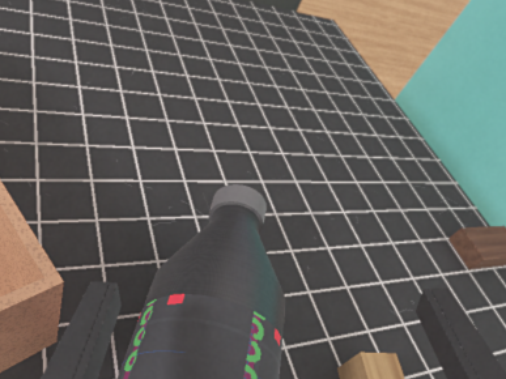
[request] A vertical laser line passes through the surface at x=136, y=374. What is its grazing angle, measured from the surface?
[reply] About 33 degrees
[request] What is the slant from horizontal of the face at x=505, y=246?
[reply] About 0 degrees
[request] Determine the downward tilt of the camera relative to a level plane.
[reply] About 42 degrees
